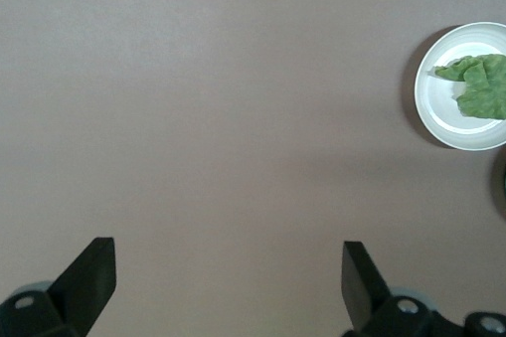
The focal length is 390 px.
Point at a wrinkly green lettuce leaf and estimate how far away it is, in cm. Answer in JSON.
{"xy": [496, 81], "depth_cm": 59.1}
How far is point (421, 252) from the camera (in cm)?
64.9
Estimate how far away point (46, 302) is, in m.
0.107
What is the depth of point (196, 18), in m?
0.601
